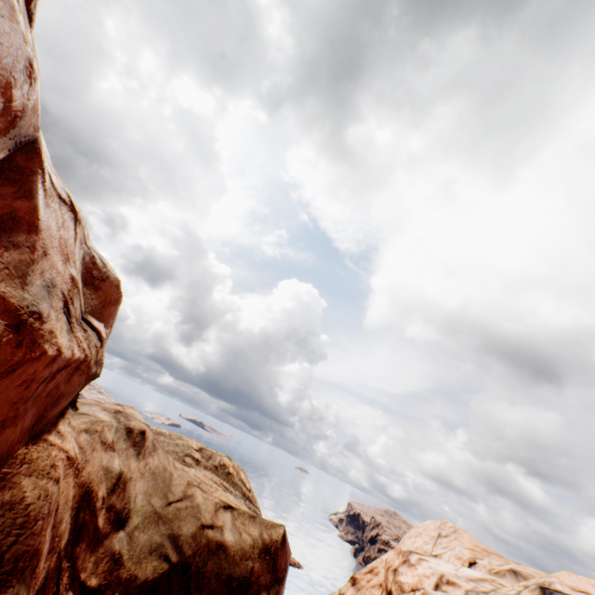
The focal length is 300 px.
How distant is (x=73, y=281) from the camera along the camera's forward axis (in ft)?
19.0

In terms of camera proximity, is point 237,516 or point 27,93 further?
point 237,516

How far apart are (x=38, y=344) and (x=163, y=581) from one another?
5159 millimetres

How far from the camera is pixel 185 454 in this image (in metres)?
11.4

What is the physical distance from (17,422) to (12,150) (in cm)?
351

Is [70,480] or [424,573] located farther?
[424,573]

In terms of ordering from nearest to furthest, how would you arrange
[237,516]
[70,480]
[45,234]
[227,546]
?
[45,234], [70,480], [227,546], [237,516]

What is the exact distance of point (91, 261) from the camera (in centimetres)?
735

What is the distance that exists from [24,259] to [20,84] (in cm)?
206

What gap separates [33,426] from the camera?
14.7ft

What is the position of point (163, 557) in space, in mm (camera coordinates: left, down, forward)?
(2727, 5275, 6039)

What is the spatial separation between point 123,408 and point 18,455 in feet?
20.1

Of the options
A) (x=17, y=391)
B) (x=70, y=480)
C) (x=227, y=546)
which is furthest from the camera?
(x=227, y=546)

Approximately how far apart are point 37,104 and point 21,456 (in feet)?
15.2

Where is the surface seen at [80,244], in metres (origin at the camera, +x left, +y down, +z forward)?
(4.86, -1.18, 6.66)

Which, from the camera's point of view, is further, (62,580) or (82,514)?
(82,514)

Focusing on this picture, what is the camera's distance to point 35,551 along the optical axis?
11.9ft

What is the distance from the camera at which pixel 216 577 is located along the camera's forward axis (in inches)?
246

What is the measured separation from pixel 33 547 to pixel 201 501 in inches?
196

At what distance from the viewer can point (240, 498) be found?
10.6 metres

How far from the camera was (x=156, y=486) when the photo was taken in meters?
7.73

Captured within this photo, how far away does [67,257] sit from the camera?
5.62m

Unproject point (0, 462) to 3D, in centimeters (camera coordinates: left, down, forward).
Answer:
(389, 216, 390)
